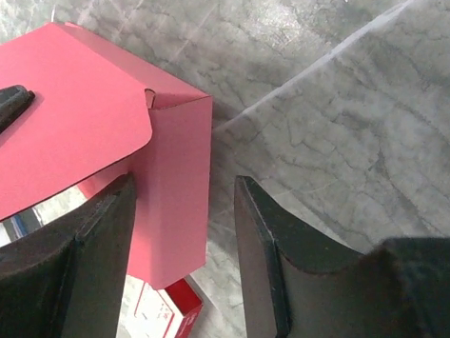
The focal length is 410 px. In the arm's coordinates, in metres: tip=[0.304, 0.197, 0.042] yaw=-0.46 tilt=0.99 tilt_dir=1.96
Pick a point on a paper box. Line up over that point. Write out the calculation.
Paper box: pixel (165, 309)
Spot straight below the gripper: (247, 163)
Error right in the image ≈ -0.043 m
Error up in the image ≈ -0.091 m
Image right, in the arm's axes = (cos(yaw), sin(yaw)) = (cos(-0.46), sin(-0.46)) = (0.896, -0.444)
Image up, in the arm's axes = (-sin(yaw), cos(yaw)) = (0.444, 0.896)
Move = error right * image right + error up * image up = -0.043 * (0.896, -0.444) + (-0.091) * (0.444, 0.896) = (-0.079, -0.062) m
Goal = tip + move = (0.304, 0.197) + (-0.079, -0.062) = (0.225, 0.135) m
Distance to move = sqrt((-0.079)^2 + (-0.062)^2) = 0.100 m
Lined up before the move (within 0.02 m)? 0.100 >= 0.02, so no
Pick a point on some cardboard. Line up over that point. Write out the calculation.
Cardboard: pixel (117, 119)
Spot straight below the gripper: (247, 163)
Error right in the image ≈ -0.008 m
Error up in the image ≈ 0.026 m
Image right, in the arm's axes = (cos(yaw), sin(yaw)) = (cos(-0.46), sin(-0.46)) = (0.896, -0.444)
Image up, in the arm's axes = (-sin(yaw), cos(yaw)) = (0.444, 0.896)
Move = error right * image right + error up * image up = -0.008 * (0.896, -0.444) + 0.026 * (0.444, 0.896) = (0.004, 0.027) m
Goal = tip + move = (0.304, 0.197) + (0.004, 0.027) = (0.308, 0.224) m
Distance to move = sqrt(0.004^2 + 0.027^2) = 0.027 m
Lined up before the move (within 0.02 m)? 0.027 >= 0.02, so no
